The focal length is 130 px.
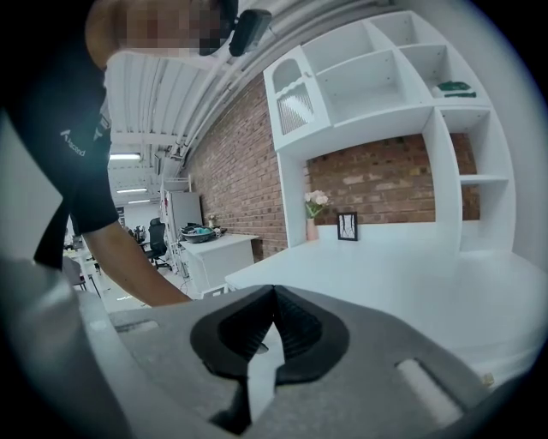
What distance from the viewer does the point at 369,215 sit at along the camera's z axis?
65.0cm

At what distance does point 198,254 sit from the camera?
0.87 meters

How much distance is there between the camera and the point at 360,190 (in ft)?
2.19

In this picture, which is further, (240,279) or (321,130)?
(321,130)

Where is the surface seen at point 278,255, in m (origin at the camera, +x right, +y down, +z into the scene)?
(0.024, 0.178, 0.585)

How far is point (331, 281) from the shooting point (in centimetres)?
32.5

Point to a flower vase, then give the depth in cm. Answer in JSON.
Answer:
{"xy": [315, 206], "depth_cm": 74.1}

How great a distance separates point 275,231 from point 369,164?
89.5 centimetres

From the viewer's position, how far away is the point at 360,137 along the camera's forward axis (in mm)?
502

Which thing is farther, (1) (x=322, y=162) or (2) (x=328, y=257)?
(1) (x=322, y=162)

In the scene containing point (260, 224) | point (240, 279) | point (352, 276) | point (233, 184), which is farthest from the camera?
point (233, 184)

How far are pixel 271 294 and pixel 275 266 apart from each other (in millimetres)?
398

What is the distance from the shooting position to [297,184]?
757 millimetres

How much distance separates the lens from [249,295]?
87 mm

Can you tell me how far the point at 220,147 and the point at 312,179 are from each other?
1.55 m

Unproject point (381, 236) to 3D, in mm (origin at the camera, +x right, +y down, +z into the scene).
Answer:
(562, 97, 553)

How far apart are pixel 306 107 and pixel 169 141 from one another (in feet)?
10.92

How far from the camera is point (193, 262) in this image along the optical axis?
3.937ft
